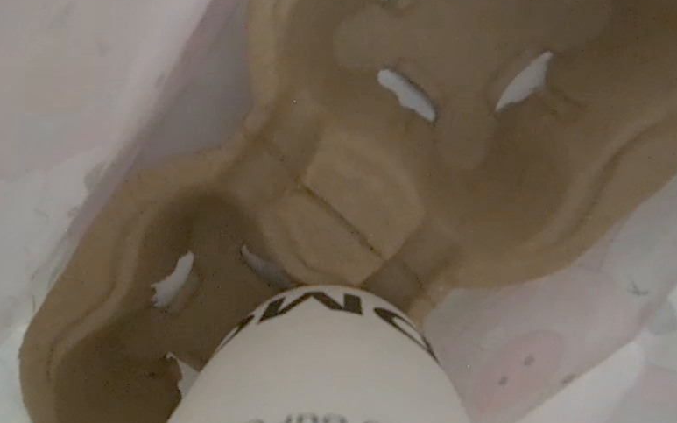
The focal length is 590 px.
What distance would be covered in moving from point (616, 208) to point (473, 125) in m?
0.04

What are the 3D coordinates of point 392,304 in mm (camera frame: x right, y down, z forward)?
(12, 22, 149)

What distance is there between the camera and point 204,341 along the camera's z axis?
0.16m

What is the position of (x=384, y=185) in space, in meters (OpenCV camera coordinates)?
(0.010, -0.005, 0.150)

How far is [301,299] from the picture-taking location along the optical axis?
0.13m

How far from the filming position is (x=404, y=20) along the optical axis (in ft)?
0.52

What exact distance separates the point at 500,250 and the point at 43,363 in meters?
0.12

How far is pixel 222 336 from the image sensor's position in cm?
15.6

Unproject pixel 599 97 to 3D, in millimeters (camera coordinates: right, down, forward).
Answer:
(63, -25, 159)

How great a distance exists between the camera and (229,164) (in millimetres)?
144

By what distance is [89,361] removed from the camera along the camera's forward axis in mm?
146

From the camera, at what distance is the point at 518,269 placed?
158 mm

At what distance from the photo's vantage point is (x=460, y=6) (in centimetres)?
15.8

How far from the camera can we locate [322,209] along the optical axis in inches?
5.81
